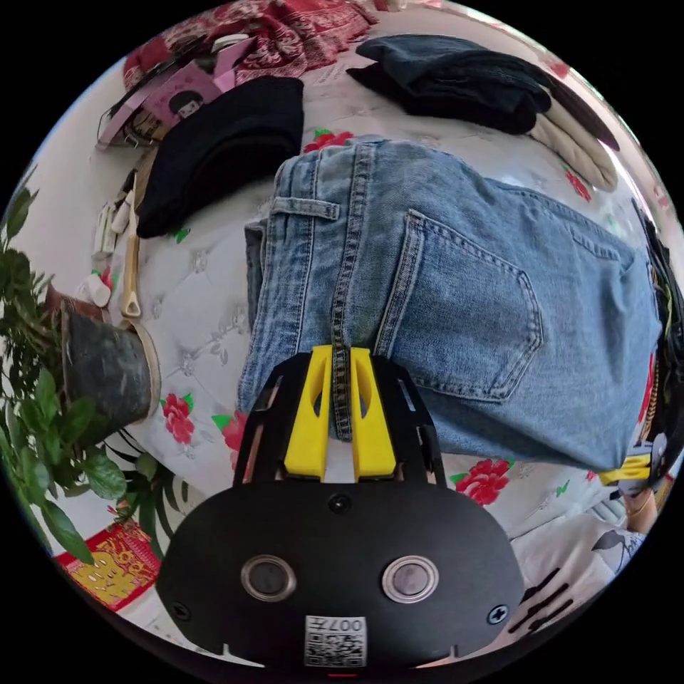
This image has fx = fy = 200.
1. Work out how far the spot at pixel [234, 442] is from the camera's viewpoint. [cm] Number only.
21.8
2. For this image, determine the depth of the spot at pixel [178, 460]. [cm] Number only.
23.3
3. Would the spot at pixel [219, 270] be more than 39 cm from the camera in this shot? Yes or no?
No
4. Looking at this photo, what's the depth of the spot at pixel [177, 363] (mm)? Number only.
228
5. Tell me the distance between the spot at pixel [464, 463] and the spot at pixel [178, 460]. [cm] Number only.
42.5
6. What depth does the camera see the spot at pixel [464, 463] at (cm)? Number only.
18.8
